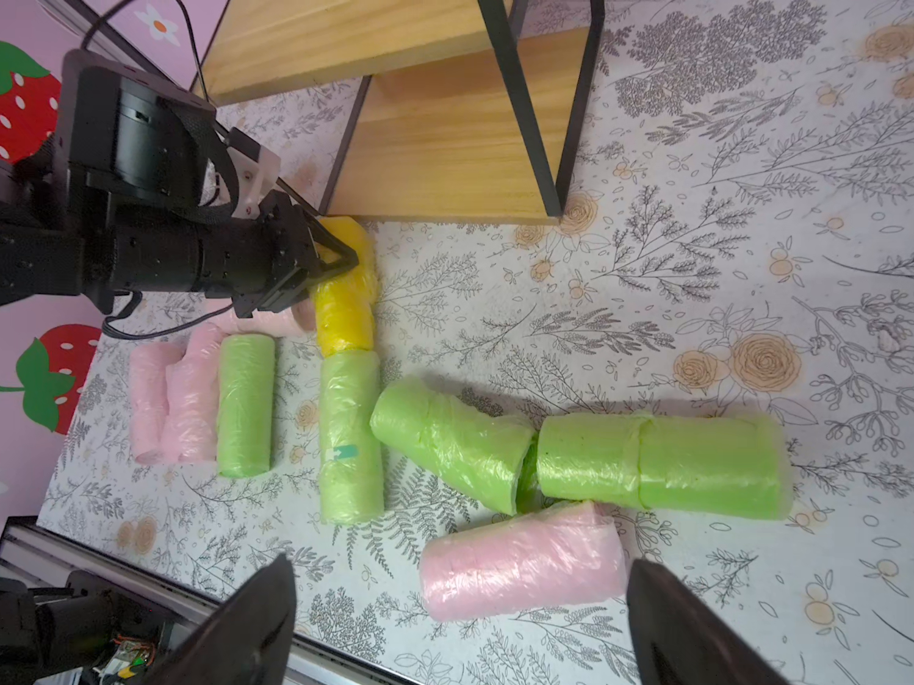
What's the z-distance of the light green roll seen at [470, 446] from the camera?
0.293 metres
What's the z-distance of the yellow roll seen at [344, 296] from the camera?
0.392 metres
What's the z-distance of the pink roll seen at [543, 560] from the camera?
0.260 metres
